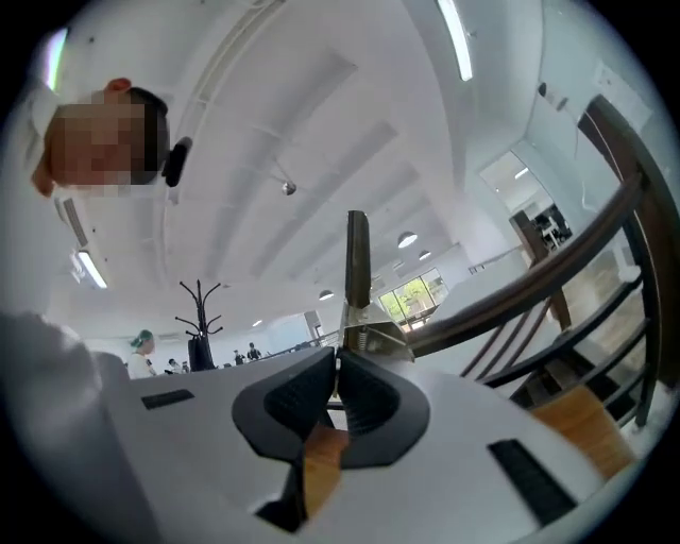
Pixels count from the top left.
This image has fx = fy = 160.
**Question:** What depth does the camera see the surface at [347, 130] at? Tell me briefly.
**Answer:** Approximately 2.1 meters.

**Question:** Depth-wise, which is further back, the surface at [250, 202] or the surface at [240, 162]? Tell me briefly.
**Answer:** the surface at [250, 202]

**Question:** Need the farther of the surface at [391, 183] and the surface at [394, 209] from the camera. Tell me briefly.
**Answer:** Looks like the surface at [394, 209].

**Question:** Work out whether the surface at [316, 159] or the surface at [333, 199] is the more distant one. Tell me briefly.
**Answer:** The surface at [333, 199] is more distant.

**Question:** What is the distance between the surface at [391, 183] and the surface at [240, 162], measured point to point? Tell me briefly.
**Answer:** It's about 3.1 meters.

